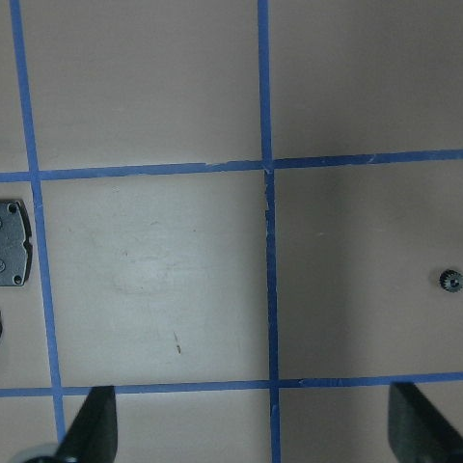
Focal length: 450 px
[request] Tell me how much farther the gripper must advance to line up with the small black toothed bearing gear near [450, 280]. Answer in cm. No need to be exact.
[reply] 31 centimetres more.
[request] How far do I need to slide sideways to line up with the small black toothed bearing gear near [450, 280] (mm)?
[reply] Around 231 millimetres to the right.
